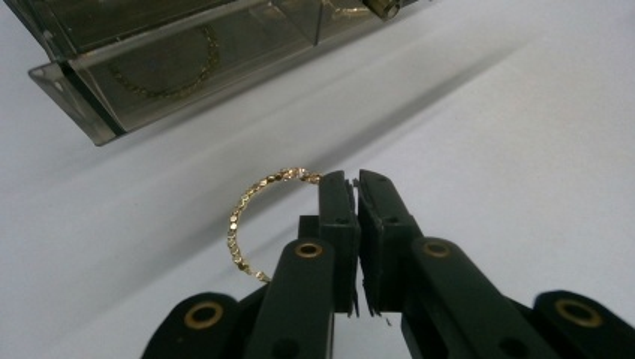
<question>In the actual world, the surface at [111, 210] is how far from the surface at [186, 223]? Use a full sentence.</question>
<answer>The vector from the surface at [111, 210] to the surface at [186, 223] has a length of 3.7cm.</answer>
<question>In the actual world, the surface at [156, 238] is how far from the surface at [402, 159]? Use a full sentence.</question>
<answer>The vector from the surface at [156, 238] to the surface at [402, 159] has a length of 13.3cm.</answer>
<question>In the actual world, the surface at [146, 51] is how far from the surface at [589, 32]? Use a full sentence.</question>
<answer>The vector from the surface at [146, 51] to the surface at [589, 32] has a length of 31.9cm.</answer>
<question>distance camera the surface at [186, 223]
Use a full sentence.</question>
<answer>Seen from the camera, the surface at [186, 223] lies at a depth of 15.6cm.</answer>
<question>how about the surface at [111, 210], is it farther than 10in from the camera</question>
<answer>No</answer>
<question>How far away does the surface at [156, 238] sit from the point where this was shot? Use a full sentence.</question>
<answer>The distance between the lens and the surface at [156, 238] is 15.2cm.</answer>
